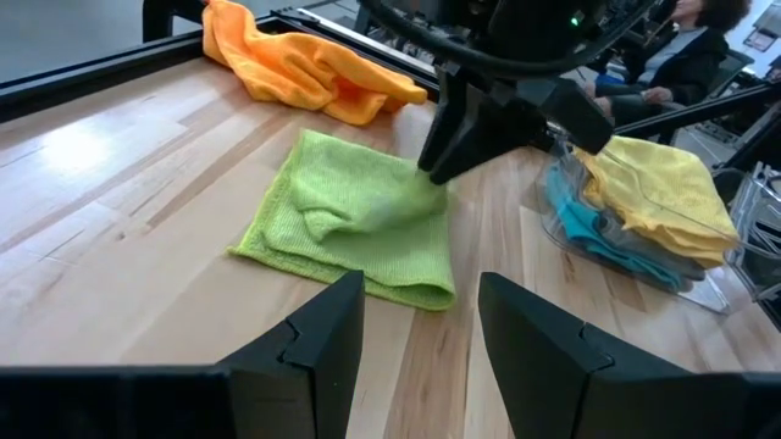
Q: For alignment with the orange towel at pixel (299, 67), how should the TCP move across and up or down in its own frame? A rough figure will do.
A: Left by 11 centimeters, then up by 7 centimeters.
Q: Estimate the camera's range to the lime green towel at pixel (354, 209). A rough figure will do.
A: 32 centimeters.
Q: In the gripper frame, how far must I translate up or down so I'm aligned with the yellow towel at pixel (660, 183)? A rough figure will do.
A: Down by 5 centimeters.
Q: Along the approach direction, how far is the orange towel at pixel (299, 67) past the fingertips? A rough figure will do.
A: 36 centimeters.
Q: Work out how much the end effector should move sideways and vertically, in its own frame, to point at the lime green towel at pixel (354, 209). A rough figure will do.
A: Left by 4 centimeters, then down by 4 centimeters.
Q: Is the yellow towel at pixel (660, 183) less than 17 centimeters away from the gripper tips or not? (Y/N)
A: N.
